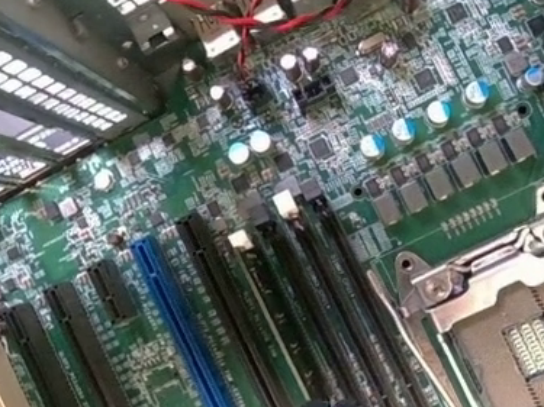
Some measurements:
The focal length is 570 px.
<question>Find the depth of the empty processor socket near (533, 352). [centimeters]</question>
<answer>20.0 centimeters.</answer>
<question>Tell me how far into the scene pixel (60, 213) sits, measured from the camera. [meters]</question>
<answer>0.235 meters.</answer>
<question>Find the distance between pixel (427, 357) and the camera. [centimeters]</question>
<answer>20.6 centimeters.</answer>
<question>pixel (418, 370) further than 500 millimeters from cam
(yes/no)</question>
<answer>No.</answer>
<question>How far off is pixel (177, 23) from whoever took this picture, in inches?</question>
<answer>8.4 inches.</answer>
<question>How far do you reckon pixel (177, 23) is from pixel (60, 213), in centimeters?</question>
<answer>8.9 centimeters.</answer>
